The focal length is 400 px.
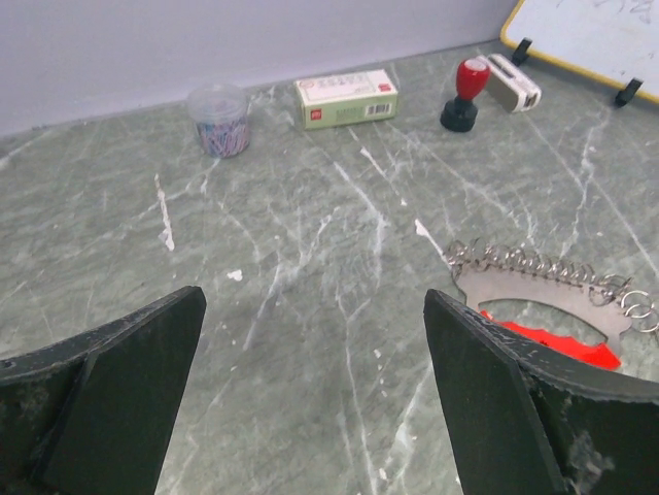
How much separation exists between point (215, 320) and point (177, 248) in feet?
0.275

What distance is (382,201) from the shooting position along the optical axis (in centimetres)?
40.6

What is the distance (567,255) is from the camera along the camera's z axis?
0.375m

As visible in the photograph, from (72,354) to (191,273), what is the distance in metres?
0.269

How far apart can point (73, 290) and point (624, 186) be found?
556 millimetres

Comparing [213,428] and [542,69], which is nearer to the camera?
[213,428]

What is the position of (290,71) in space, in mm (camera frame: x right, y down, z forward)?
(-52, -248, 559)

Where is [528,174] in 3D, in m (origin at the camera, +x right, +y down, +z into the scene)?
(0.221, -0.083, 0.441)

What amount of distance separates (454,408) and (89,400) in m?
0.097

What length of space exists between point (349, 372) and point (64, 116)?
45.3 centimetres

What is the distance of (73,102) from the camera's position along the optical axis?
0.474 m

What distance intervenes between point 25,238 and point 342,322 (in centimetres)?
29.5

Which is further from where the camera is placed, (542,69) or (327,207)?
(542,69)

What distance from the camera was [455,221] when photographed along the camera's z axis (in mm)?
395

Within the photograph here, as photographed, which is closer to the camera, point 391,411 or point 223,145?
point 391,411

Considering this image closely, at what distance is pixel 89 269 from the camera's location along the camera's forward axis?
343 millimetres

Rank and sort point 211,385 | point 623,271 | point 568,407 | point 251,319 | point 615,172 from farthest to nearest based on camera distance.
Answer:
point 615,172, point 623,271, point 251,319, point 211,385, point 568,407

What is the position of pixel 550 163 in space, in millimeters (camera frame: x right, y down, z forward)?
(253, -99, 456)

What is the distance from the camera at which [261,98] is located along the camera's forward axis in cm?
50.7

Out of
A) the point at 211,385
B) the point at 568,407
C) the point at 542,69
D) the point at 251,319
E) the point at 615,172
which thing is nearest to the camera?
the point at 568,407

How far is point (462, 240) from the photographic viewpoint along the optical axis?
381 mm

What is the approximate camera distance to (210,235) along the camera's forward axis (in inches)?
14.60

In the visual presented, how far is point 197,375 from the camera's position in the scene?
0.292 m
